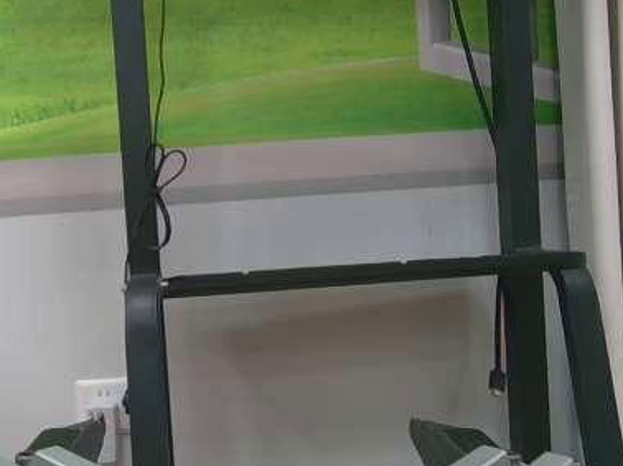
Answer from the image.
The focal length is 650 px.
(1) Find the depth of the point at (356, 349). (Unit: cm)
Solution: Approx. 100 cm.
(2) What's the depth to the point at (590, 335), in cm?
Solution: Approx. 79 cm.
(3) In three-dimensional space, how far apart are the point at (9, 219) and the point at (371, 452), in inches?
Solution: Approx. 26 in.
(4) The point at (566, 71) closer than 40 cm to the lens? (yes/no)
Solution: No.
